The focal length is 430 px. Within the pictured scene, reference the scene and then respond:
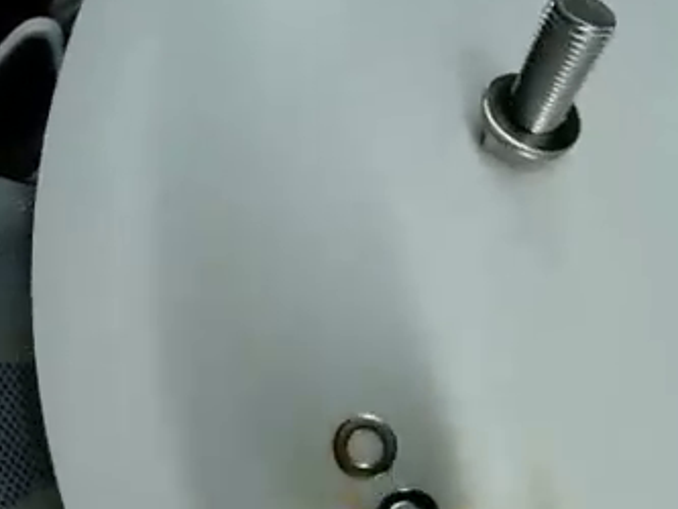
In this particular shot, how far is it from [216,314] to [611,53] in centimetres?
21.5

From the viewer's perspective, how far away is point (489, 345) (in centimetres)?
12.6

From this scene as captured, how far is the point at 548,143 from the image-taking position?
0.13 meters

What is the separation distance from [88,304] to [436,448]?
13.7 cm

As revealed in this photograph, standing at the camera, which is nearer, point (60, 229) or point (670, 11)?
point (60, 229)

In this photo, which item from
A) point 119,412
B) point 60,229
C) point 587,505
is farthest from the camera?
point 60,229

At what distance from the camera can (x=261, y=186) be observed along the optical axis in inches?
6.04

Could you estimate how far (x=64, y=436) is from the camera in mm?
130

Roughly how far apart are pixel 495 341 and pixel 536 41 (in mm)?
94

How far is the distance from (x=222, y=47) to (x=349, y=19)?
0.195ft

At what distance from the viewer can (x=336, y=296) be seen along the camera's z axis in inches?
5.37

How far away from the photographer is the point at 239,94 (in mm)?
171

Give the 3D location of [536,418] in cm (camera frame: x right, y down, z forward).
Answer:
(6.1, 5.0, 11.7)

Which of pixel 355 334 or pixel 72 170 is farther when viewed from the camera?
pixel 72 170

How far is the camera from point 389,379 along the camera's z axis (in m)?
0.13

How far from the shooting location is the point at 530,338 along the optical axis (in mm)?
126

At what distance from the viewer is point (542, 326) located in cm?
12.7

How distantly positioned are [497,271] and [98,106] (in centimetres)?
19.6

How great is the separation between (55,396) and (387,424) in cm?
12.8

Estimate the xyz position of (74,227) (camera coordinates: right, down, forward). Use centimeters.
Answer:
(-11.3, -1.6, 15.9)

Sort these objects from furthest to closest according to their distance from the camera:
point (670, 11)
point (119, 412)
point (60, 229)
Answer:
point (670, 11) → point (60, 229) → point (119, 412)

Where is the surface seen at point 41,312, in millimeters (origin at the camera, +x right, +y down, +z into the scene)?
(-125, 18, 148)

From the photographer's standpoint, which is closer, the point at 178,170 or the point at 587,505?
the point at 587,505
